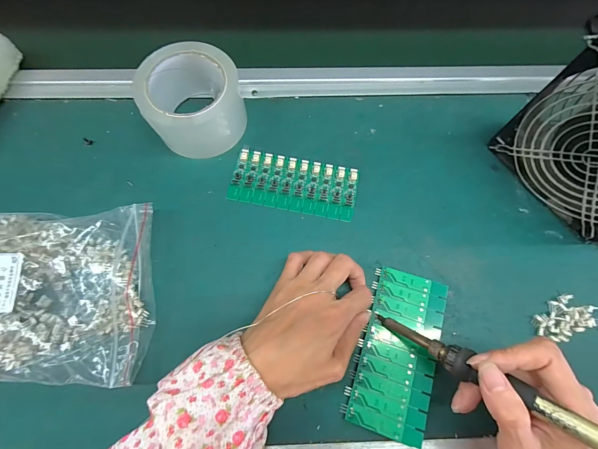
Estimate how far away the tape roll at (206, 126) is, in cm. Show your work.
Edges: (191, 41), (191, 158)
Real size ~ 13.0 cm
Apparent size = 158 - 41 = 117 px
Focal length ~ 290 px
Depth = focal length * real size / apparent size = 290 * 13.0 / 117 = 32.2 cm
